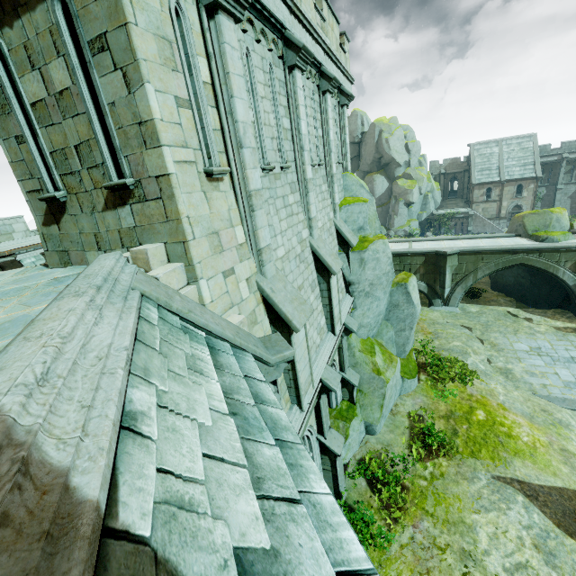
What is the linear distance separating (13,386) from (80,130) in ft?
14.5

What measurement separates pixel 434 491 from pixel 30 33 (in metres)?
15.1

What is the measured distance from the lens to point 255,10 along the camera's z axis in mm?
5766

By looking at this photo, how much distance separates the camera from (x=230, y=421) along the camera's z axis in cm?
227

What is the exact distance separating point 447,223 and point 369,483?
46.5 m

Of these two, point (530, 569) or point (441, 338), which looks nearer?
point (530, 569)

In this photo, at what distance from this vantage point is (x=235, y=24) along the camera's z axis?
16.3ft

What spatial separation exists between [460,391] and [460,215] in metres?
41.0

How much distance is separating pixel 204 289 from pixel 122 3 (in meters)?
3.52

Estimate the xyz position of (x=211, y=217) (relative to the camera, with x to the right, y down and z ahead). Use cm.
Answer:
(-125, -115, 468)

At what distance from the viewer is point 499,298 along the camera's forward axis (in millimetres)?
23406

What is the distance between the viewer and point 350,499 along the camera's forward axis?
34.2 feet

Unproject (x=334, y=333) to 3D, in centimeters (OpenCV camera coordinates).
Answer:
(156, 153, 970)

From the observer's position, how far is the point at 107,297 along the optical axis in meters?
2.67

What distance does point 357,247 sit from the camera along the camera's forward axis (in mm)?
11961

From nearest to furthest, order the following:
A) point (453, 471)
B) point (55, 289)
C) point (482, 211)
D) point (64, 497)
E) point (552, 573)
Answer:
point (64, 497) → point (55, 289) → point (552, 573) → point (453, 471) → point (482, 211)

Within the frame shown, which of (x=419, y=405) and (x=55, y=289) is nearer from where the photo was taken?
(x=55, y=289)

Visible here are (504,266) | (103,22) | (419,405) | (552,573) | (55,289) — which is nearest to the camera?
(103,22)

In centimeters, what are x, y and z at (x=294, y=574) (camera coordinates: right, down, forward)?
(3, 141, 142)

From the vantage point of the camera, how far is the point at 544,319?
20.1 meters

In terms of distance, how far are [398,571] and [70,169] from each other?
13012 millimetres

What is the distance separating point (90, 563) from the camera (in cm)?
88
